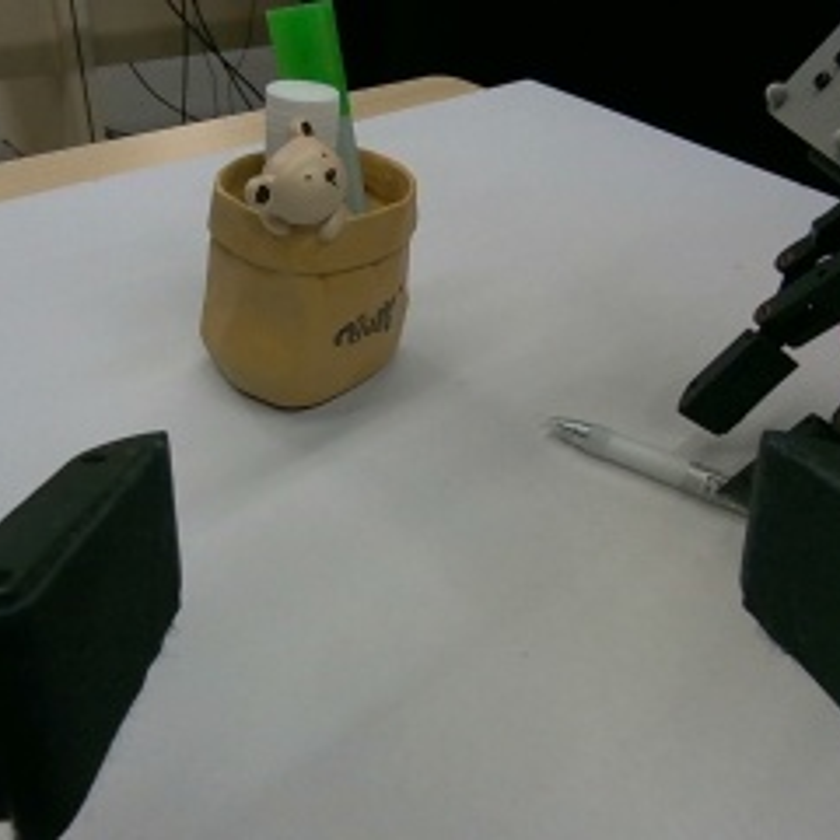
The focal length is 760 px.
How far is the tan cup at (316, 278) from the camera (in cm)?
28.7
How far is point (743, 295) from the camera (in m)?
0.409
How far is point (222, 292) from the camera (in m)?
0.282
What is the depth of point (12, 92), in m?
1.753
